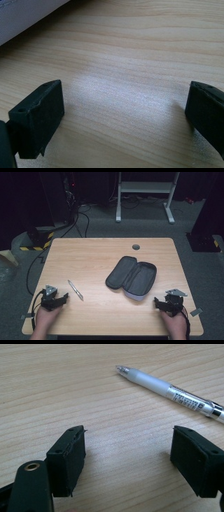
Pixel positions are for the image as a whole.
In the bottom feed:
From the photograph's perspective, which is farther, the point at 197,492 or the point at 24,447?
the point at 24,447

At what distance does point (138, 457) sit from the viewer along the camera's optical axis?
0.107 meters

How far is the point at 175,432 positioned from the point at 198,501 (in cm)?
4.6

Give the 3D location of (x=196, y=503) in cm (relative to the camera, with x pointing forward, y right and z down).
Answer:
(9.2, 5.2, 4.6)

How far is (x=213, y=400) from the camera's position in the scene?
132 mm

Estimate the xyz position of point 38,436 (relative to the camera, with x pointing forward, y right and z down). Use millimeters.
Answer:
(116, -56, 6)

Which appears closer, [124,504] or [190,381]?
[124,504]

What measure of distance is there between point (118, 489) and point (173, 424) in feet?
0.217

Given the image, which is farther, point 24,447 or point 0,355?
point 0,355

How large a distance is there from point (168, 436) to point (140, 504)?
0.175 feet

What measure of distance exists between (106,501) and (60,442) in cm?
4.8

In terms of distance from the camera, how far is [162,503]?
0.303 ft

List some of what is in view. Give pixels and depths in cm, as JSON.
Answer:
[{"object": "pen", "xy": [189, 402], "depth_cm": 12.1}]

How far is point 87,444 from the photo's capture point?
112 mm

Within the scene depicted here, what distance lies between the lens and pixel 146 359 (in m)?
0.161

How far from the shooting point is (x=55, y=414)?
126mm

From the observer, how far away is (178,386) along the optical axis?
0.141 meters

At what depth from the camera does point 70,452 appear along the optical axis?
7.0 centimetres
